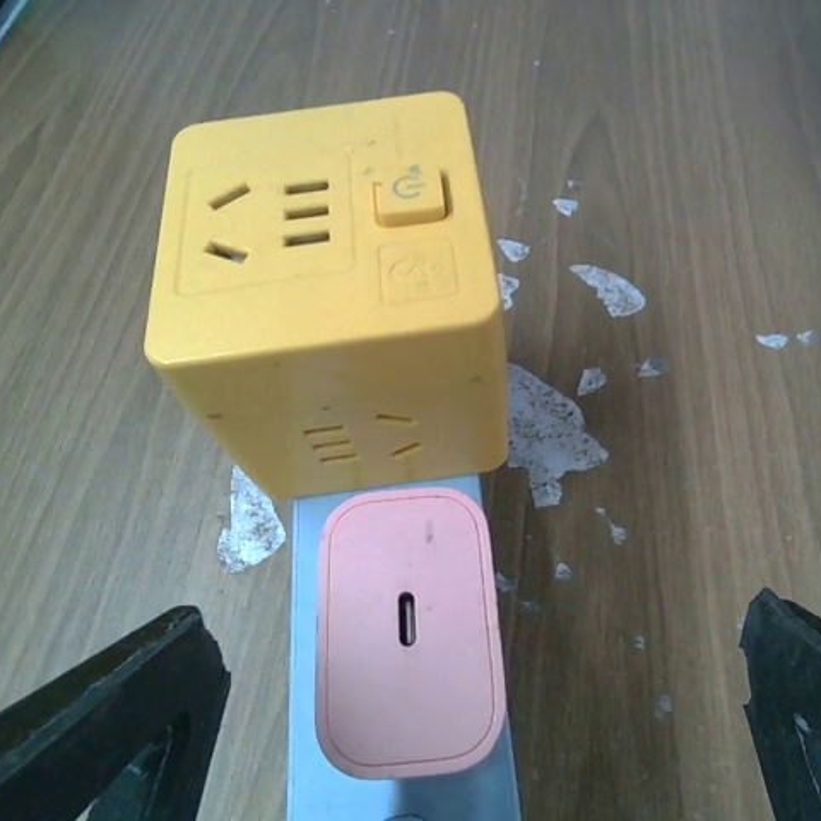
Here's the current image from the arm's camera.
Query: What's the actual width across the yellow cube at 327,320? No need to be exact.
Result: Around 57 mm, I'd say.
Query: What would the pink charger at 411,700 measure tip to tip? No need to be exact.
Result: 42 mm end to end.
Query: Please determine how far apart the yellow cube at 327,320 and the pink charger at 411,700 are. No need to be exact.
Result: 59 mm
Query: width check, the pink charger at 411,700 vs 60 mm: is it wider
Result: nope
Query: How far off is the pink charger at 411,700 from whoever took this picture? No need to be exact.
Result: It's roughly 95 mm from the lens.
